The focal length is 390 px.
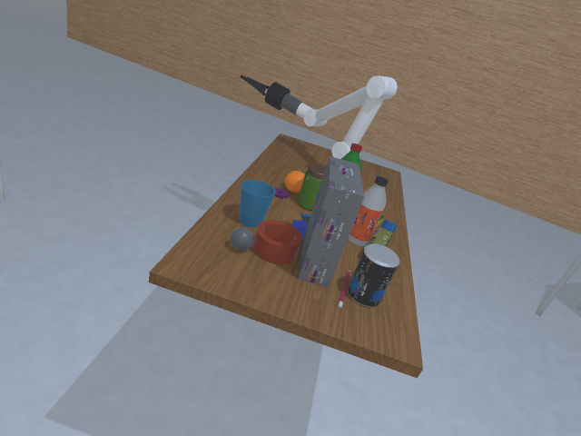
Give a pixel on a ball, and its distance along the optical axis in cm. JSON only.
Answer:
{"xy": [241, 239], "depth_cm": 81.5}

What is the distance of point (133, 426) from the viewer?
1.105m

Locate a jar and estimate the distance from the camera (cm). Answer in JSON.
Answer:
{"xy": [310, 186], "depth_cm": 105.2}

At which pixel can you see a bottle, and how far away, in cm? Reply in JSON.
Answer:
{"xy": [369, 213], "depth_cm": 94.7}

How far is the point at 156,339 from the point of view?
4.517ft

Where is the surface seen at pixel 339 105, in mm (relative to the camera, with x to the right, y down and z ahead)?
(155, -351, 1220)

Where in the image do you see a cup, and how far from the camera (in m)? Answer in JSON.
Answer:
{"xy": [253, 203], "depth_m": 0.894}

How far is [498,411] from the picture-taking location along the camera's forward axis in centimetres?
149.1

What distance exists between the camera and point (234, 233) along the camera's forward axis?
32.36 inches

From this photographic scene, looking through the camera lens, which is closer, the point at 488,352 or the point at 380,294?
the point at 380,294

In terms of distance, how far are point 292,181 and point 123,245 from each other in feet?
3.347

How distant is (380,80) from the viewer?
40.84 inches

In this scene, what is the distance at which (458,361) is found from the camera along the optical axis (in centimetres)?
166.7

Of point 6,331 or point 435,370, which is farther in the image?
point 435,370

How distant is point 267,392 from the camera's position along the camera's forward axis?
1.305 metres

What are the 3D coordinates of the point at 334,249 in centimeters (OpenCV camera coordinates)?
(8.7, 6.2, 76.6)

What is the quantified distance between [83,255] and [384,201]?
1322mm

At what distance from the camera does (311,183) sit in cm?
104.8

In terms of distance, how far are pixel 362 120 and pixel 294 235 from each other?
443mm

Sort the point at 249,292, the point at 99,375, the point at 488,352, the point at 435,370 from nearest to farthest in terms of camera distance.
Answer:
the point at 249,292, the point at 99,375, the point at 435,370, the point at 488,352

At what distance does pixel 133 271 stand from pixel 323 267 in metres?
1.127
